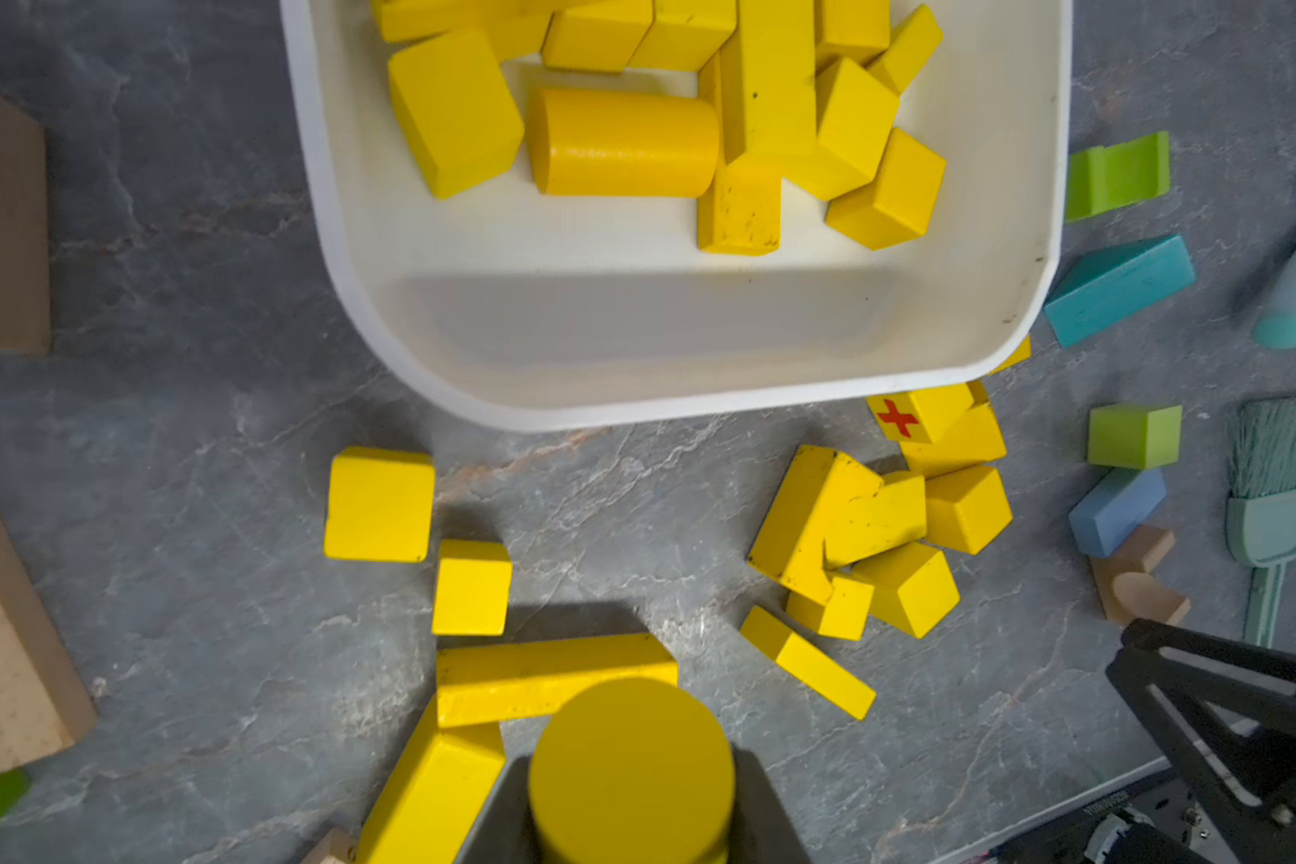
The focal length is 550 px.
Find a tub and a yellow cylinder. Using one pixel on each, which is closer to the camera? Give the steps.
Tub: at (342, 252), depth ≈ 12.6 cm
Yellow cylinder: at (632, 834), depth ≈ 7.0 cm
Depths: 7.0 < 12.6
Closer: yellow cylinder
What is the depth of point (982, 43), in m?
0.208
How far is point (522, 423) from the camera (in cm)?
14.5
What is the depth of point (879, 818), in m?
0.306
